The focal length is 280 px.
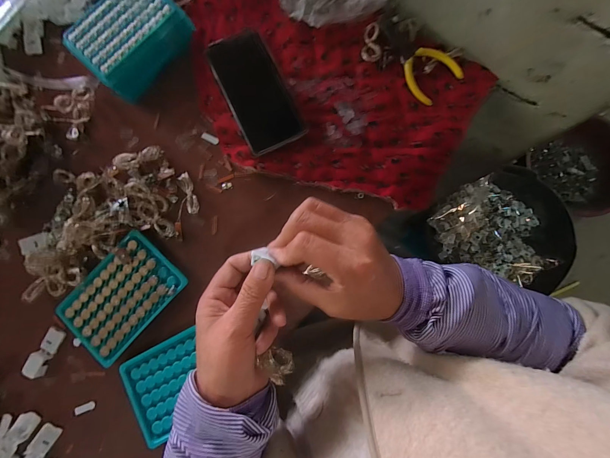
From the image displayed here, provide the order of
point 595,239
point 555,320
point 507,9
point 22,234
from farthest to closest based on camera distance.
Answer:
point 595,239, point 22,234, point 507,9, point 555,320

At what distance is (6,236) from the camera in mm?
359

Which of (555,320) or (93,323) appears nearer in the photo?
(555,320)

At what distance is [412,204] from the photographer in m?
0.336

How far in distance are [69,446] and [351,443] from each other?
32.4 cm

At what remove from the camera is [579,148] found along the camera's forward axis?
1046mm

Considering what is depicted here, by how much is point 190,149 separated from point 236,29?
0.181 meters

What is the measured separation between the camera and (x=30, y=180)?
358 mm

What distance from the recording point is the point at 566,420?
0.546 feet

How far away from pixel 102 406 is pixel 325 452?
266 millimetres

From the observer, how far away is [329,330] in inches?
19.96

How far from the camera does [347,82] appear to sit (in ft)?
1.165

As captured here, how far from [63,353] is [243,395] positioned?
26.8 cm

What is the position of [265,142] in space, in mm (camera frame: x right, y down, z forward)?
(-49, -108, 343)

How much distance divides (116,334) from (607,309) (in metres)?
0.518

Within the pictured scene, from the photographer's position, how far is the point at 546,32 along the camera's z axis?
280mm

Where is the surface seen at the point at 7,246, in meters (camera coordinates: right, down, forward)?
(-0.388, 0.023, 0.359)

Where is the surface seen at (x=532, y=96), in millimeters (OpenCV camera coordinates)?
(280, -164, 339)

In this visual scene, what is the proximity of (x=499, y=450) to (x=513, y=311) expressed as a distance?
0.130m

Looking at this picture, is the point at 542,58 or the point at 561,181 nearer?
the point at 542,58

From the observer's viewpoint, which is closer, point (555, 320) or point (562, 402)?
point (562, 402)

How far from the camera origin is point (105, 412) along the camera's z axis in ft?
1.045

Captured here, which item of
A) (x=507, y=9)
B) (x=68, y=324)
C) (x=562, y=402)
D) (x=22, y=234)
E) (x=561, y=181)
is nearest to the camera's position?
(x=562, y=402)
